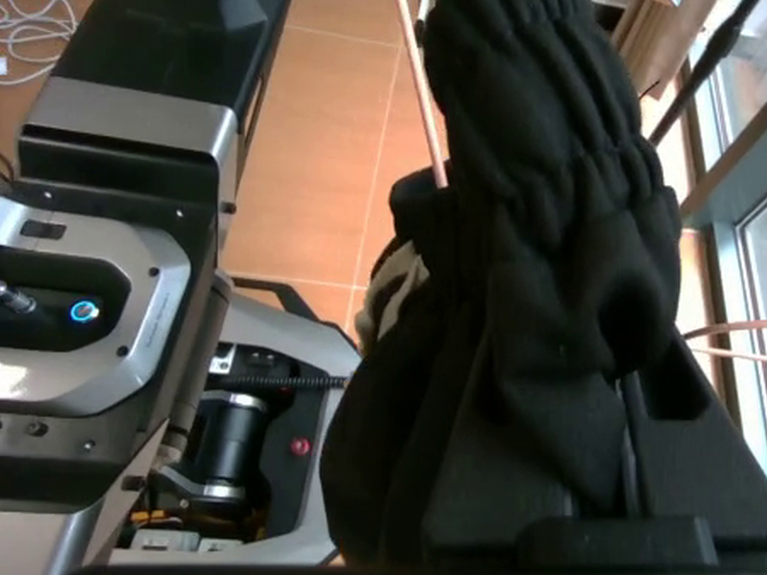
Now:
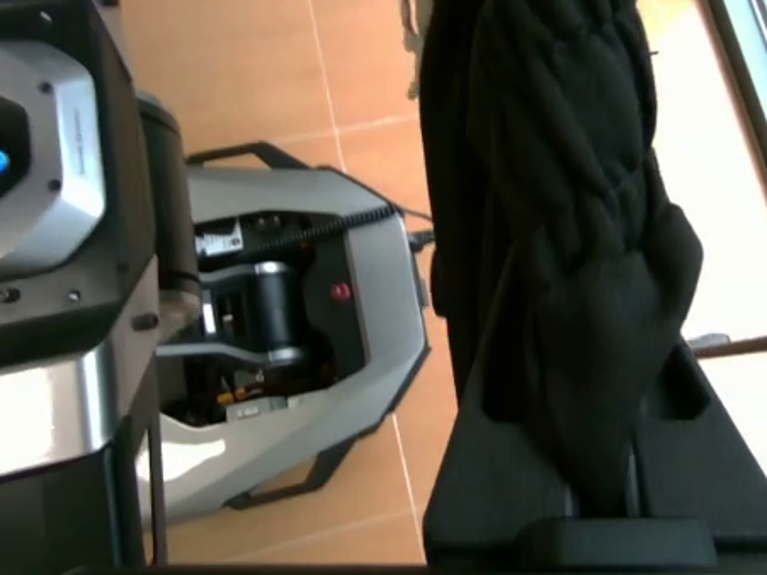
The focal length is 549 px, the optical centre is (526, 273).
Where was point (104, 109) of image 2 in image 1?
[188, 295]
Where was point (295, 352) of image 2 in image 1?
[231, 492]
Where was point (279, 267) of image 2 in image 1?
[253, 403]
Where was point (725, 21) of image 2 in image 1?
[719, 294]
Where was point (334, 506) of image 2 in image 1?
out of view
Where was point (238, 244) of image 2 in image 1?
[226, 369]
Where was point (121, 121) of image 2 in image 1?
[195, 304]
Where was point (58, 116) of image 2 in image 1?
[153, 296]
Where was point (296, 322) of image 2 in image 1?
[247, 461]
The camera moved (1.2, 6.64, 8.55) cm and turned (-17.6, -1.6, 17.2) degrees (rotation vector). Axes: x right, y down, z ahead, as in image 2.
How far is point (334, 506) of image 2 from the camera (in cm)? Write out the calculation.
Same point in image 1: out of view, so can't triangulate
Depth ≈ 103.5 cm
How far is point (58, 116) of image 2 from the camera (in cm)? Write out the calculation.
Same point in image 1: (153, 296)
Lens distortion: too large to triangulate
Depth ≈ 31.8 cm
